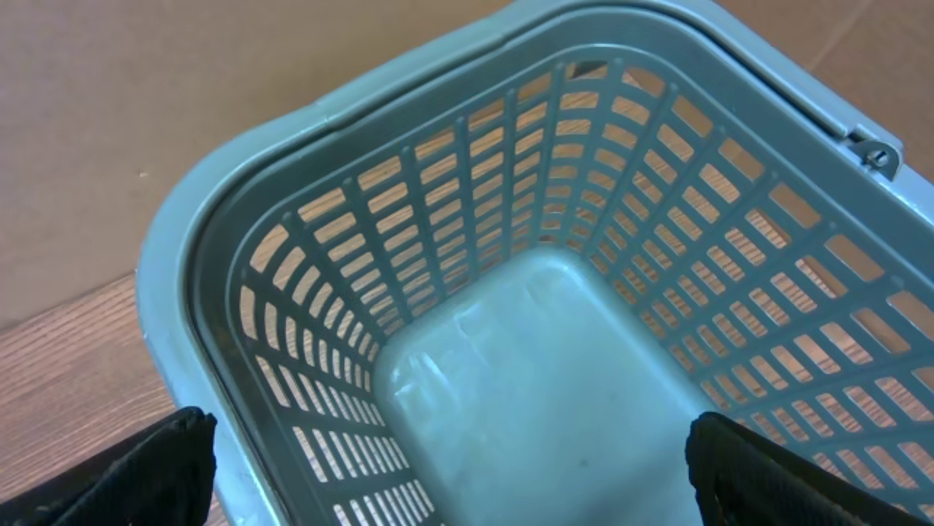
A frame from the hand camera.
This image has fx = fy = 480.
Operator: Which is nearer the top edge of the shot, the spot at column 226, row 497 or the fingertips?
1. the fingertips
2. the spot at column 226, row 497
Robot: 1
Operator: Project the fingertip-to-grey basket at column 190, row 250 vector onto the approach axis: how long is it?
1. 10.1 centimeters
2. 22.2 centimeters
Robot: 1
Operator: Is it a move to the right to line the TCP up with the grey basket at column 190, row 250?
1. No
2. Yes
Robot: 1
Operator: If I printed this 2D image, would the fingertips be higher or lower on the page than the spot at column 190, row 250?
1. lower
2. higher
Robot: 1
